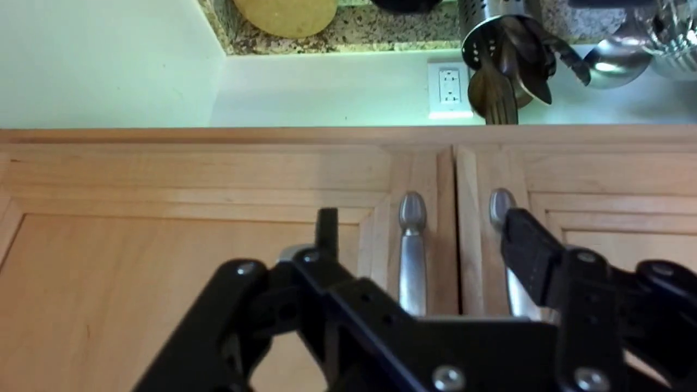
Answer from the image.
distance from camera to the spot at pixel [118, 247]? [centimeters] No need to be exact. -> 26 cm
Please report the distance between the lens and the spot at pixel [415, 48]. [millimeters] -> 717 mm
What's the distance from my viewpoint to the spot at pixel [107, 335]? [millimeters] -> 238 mm
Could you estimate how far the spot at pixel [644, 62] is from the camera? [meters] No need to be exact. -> 0.51 m
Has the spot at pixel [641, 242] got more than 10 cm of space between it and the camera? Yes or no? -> Yes
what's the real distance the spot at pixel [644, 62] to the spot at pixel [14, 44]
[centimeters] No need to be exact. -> 70 cm
